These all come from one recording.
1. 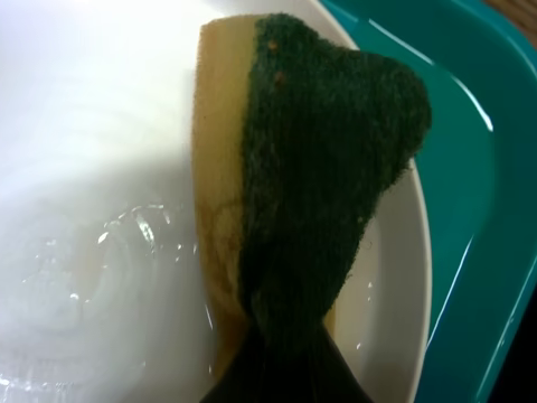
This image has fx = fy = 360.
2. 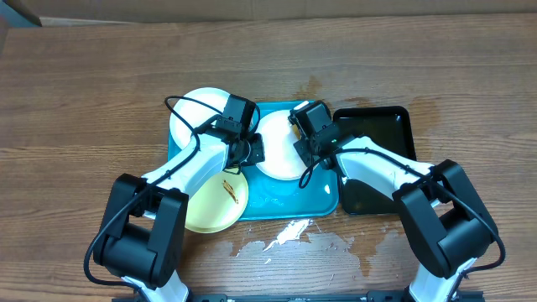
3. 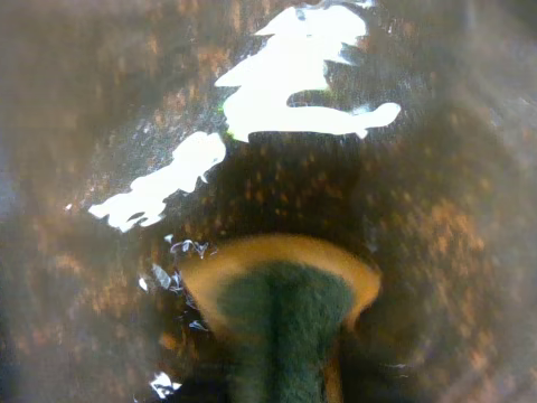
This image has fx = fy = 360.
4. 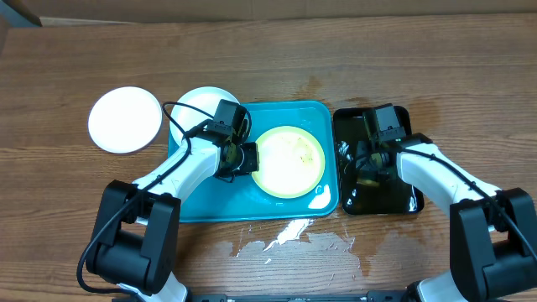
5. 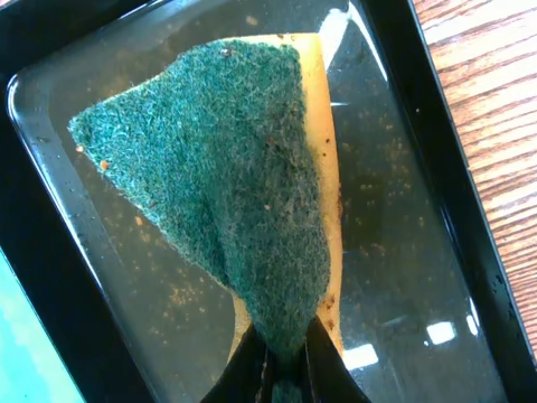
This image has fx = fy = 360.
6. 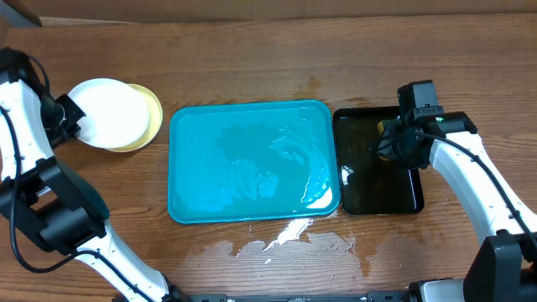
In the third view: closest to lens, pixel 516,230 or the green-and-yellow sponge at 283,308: green-and-yellow sponge at 283,308
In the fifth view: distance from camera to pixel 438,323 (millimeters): 173
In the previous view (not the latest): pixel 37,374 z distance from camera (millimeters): 218
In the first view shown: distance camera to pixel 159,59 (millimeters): 100
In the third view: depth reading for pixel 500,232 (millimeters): 98
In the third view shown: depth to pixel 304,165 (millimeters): 90
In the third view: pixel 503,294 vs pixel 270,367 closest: pixel 270,367
